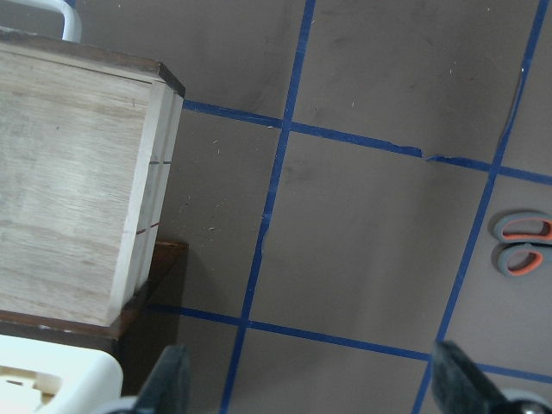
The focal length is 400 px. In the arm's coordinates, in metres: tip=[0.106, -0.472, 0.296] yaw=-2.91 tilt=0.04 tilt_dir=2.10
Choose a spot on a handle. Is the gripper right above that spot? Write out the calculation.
Handle: pixel (528, 219)
Going straight down, the gripper lands at: (287, 222)
Offset right in the image ≈ 0.278 m
Offset up in the image ≈ -0.005 m
Image right, in the arm's axes = (cos(yaw), sin(yaw)) = (cos(-2.91), sin(-2.91)) = (-0.973, -0.230)
Image up, in the arm's axes = (-sin(yaw), cos(yaw)) = (0.230, -0.973)
Move = offset right * image right + offset up * image up = 0.278 * (-0.973, -0.230) + (-0.005) * (0.230, -0.973) = (-0.272, -0.059) m
New position = tip + move = (0.106, -0.472) + (-0.272, -0.059) = (-0.166, -0.531) m
Length of the move = sqrt((-0.272)^2 + (-0.059)^2) = 0.278 m
Lined up (within 0.02 m)? 0.278 >= 0.02, so no
